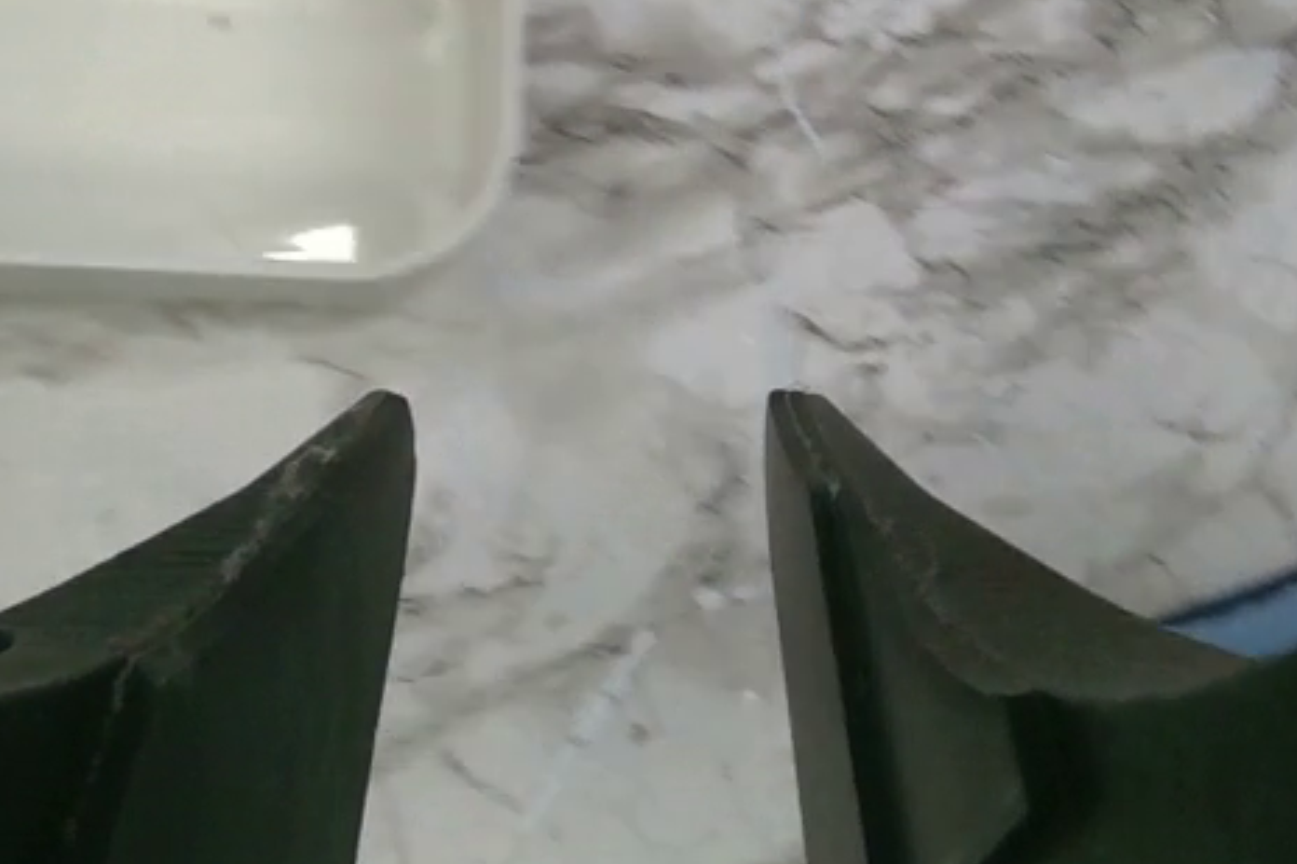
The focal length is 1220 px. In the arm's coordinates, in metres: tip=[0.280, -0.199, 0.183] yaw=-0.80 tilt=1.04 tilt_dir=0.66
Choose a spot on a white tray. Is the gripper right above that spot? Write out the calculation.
White tray: pixel (79, 15)
Going straight down, the gripper lands at: (492, 442)
Gap right in the image: about -0.106 m
Gap up in the image: about 0.106 m
Image right, in the arm's axes = (cos(yaw), sin(yaw)) = (cos(-0.80), sin(-0.80)) = (0.697, -0.717)
Image up, in the arm's axes = (-sin(yaw), cos(yaw)) = (0.717, 0.697)
Move = gap right * image right + gap up * image up = -0.106 * (0.697, -0.717) + 0.106 * (0.717, 0.697) = (0.002, 0.150) m
Goal = tip + move = (0.280, -0.199) + (0.002, 0.150) = (0.282, -0.049) m
Distance to move = sqrt(0.002^2 + 0.150^2) = 0.150 m
Lined up (within 0.02 m)? 0.150 >= 0.02, so no
